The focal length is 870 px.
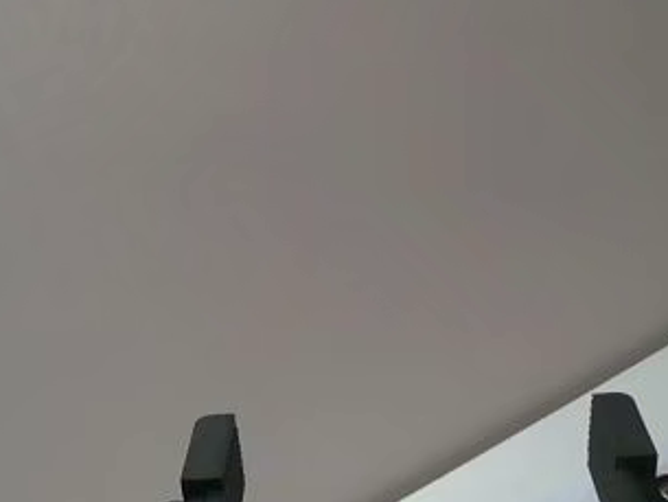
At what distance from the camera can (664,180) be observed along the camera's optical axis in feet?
1.695

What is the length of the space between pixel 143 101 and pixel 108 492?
189 mm

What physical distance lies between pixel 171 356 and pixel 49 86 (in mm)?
140

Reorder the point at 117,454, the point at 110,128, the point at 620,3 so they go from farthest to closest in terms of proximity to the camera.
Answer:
the point at 620,3 → the point at 117,454 → the point at 110,128

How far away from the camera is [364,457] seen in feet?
1.588

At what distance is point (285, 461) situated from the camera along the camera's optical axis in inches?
18.32

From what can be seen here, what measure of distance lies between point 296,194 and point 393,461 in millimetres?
165

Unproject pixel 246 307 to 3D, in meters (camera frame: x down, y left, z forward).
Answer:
(0.028, 0.043, 0.436)

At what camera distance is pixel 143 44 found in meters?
0.386

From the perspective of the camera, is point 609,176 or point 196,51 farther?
point 609,176

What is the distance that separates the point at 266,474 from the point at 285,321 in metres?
0.082

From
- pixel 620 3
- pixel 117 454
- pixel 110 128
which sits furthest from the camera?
pixel 620 3

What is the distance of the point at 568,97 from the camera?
18.76 inches

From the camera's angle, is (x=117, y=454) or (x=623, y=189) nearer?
(x=117, y=454)

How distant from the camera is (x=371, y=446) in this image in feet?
1.586

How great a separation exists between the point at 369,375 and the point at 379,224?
83 mm

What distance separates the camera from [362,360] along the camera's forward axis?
0.468 m

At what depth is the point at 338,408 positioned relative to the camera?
47.0cm

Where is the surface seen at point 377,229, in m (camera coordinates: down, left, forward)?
(-0.012, -0.023, 0.453)

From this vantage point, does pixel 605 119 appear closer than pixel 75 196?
No

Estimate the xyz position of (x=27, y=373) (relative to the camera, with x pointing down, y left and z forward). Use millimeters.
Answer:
(55, 139, 403)

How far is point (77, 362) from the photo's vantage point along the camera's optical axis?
1.348ft

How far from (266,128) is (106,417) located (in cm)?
15.7
